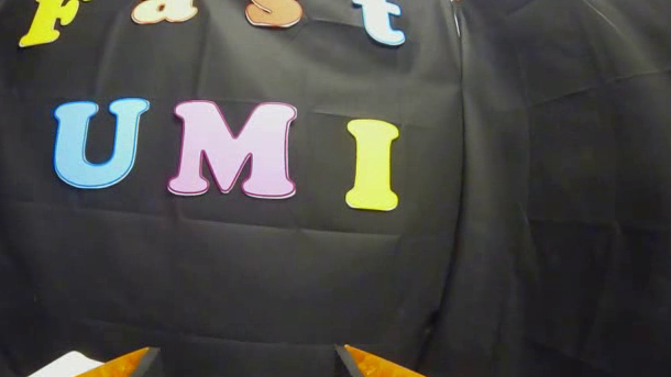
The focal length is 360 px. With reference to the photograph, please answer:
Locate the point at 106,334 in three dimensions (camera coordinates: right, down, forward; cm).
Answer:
(-60.1, 45.8, 75.4)

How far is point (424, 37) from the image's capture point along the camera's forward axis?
1226mm

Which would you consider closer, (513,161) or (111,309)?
(111,309)

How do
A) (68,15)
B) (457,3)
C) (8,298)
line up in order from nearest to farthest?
(8,298)
(68,15)
(457,3)

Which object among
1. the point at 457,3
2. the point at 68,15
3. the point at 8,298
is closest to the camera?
the point at 8,298

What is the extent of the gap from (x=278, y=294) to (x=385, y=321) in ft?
1.087

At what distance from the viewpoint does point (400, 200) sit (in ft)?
3.387

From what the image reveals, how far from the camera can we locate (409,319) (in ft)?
3.280

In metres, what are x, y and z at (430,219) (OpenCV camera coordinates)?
(0.287, 0.100, 1.052)

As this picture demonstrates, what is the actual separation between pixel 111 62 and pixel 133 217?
585mm

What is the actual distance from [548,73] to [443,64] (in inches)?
15.93

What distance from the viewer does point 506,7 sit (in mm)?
1058

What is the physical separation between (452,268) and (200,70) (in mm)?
1025

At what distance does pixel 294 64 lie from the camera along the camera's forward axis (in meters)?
1.066

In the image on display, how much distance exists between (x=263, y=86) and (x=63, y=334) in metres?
1.032

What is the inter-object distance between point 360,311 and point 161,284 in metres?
0.544

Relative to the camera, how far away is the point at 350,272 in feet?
3.107

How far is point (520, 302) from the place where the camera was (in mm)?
885

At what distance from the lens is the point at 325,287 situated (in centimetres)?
91.9

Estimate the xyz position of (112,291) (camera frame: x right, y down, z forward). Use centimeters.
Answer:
(-57.6, 31.4, 78.1)

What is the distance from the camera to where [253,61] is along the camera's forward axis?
1.033m

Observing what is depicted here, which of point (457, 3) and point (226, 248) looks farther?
point (457, 3)
